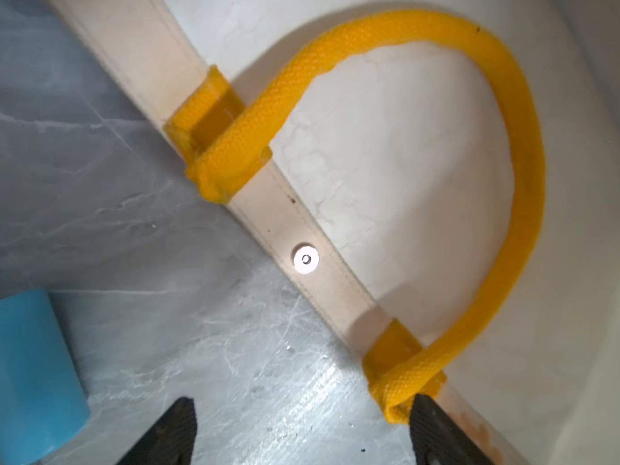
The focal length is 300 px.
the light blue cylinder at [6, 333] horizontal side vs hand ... left
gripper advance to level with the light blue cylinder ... 2.3 cm
